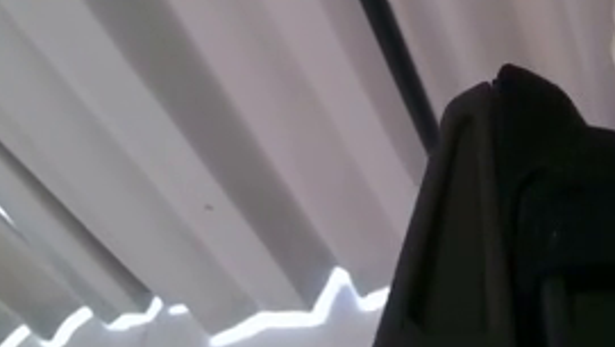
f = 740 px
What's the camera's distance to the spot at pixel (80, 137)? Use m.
1.43 m
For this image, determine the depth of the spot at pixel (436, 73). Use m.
1.24 m
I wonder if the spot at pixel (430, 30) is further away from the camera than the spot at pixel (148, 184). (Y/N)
N
